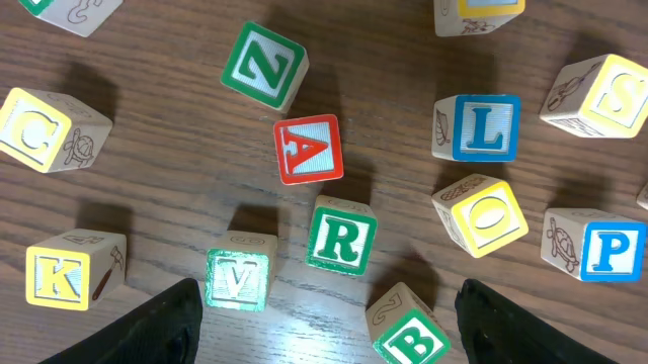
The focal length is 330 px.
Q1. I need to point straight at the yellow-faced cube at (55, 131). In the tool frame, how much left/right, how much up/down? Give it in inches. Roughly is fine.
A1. left by 5 in and up by 1 in

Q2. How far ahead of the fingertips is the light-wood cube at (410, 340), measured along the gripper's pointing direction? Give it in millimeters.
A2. 41 mm

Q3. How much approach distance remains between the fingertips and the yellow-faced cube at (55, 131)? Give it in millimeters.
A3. 72 mm

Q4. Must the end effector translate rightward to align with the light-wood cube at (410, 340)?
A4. yes

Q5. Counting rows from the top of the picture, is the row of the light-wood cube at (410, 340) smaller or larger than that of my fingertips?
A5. larger

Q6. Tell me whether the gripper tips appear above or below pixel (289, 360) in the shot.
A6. above

